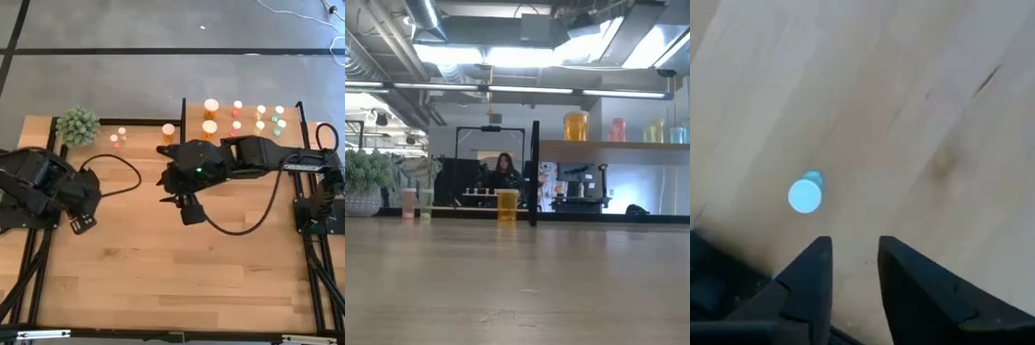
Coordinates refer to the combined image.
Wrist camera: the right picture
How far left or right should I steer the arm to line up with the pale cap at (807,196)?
20mm to the left
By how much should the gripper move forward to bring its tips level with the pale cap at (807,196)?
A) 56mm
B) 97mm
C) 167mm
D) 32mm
C)
